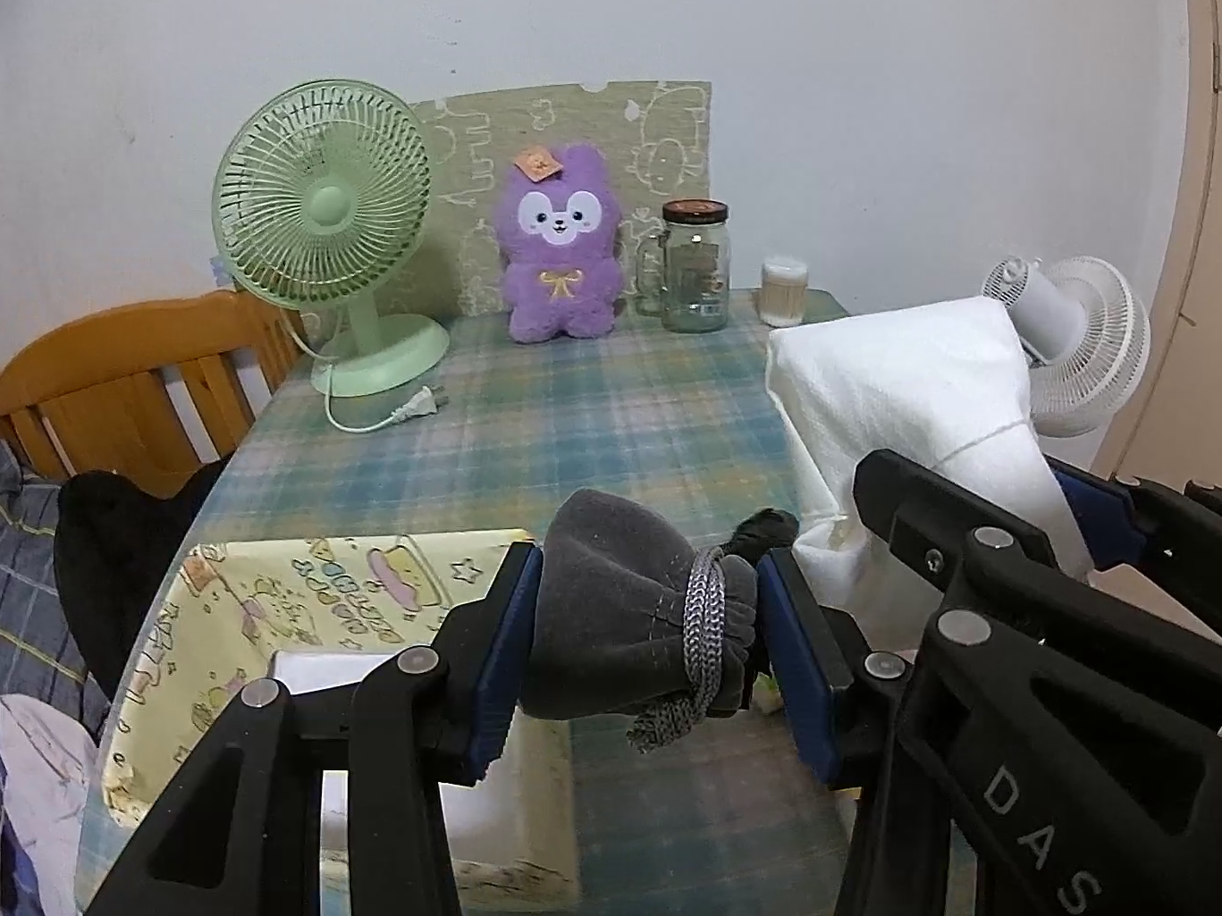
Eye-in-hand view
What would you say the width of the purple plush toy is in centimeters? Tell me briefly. 12.6 cm, roughly.
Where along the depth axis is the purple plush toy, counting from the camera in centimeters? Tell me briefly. Looks like 56.8 cm.
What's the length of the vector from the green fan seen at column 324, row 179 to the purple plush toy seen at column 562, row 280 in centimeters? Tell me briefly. Best guess: 27.1 cm.
